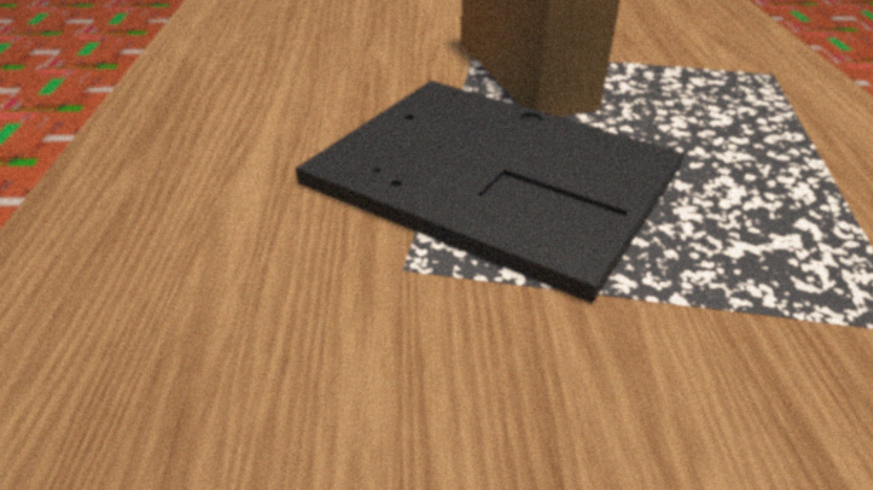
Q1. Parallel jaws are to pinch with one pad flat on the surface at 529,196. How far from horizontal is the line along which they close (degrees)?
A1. about 90 deg

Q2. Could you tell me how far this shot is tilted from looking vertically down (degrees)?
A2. about 51 deg

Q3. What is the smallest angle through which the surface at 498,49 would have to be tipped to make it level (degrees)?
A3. about 90 deg

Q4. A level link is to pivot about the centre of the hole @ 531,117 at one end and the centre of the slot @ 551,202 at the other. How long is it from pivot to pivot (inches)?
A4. about 4.2 inches

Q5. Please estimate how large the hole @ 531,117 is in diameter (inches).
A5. about 0.6 inches

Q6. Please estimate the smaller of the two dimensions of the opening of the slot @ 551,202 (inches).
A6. about 1.4 inches

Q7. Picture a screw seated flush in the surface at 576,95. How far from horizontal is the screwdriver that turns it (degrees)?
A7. about 0 deg

